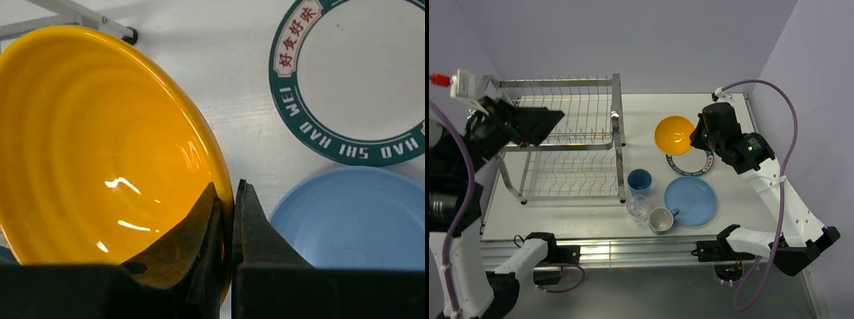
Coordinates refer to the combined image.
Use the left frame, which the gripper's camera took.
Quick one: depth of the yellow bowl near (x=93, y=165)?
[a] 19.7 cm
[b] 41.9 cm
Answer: a
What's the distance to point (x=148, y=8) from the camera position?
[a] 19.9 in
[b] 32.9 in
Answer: a
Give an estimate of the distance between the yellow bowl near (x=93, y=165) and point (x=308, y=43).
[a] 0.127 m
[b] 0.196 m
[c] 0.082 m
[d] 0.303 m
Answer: d
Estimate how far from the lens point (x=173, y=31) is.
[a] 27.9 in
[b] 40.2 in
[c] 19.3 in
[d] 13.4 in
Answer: c
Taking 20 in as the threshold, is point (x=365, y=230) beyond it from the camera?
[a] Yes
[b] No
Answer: b
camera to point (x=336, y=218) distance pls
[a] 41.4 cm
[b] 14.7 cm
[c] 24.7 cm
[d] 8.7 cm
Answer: a
